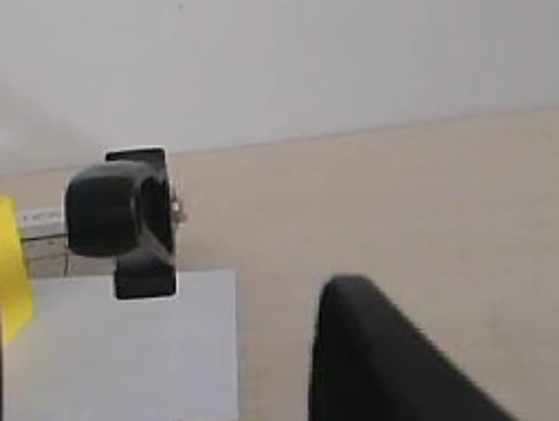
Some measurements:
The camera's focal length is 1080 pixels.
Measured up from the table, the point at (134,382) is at 4 centimetres.
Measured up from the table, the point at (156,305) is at 4 centimetres.
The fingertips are 24 centimetres off the table.
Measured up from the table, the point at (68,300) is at 4 centimetres.
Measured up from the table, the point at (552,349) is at 0 centimetres.
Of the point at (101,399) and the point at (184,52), the point at (184,52) is higher.
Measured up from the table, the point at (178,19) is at 10 centimetres.
